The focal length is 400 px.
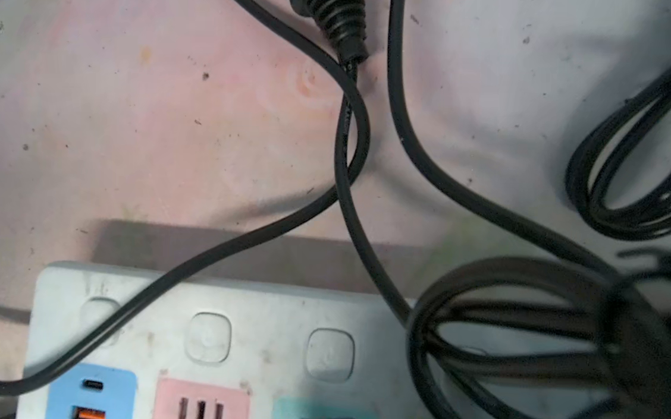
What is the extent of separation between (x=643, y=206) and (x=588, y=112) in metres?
0.040

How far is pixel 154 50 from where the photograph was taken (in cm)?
18.3

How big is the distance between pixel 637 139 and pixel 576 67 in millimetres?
35

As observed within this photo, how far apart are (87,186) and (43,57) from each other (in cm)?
6.8

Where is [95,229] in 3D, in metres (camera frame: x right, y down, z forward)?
(-0.109, 0.008, 0.172)

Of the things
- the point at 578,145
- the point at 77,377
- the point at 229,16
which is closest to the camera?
the point at 77,377

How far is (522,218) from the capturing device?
6.10 inches

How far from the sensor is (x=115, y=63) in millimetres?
184

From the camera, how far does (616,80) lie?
165mm

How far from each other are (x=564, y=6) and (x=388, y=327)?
0.448 feet

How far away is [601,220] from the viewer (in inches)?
5.65

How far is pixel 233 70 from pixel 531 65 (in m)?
0.121

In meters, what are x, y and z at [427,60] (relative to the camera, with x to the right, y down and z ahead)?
(0.036, -0.056, 0.171)

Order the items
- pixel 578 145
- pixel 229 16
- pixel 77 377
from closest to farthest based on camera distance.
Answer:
1. pixel 77 377
2. pixel 578 145
3. pixel 229 16

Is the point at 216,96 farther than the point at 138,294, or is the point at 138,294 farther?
the point at 216,96

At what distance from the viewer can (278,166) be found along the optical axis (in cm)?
16.9

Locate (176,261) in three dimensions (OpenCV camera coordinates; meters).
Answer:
(-0.069, 0.021, 0.166)

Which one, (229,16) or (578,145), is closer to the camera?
(578,145)

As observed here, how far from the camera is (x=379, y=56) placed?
173 millimetres

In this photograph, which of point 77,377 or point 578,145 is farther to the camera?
point 578,145

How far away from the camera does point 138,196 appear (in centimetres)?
17.2

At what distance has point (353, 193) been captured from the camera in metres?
0.165

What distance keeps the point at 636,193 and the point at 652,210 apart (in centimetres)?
1.9
